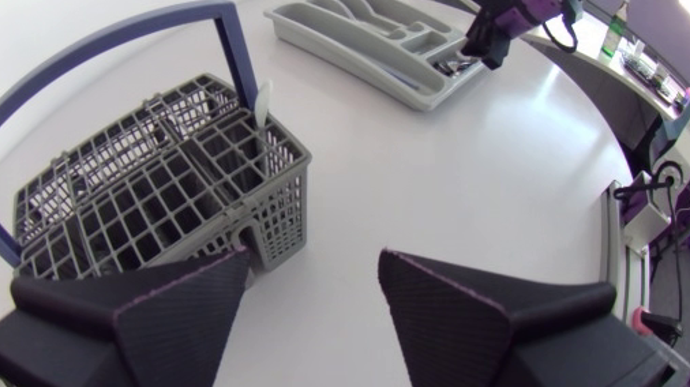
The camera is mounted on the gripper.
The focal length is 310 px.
What's the as-the-crow-flies distance from the basket at (276, 205) to the point at (180, 154)?
7.4cm
what depth is the basket at (276, 205) at
20.2cm
Can you tell me which is farther away, the point at (180, 154) or the point at (93, 11)?
The point at (93, 11)
Relative to the point at (263, 290), how far back does the point at (341, 198) sit?
6.7cm
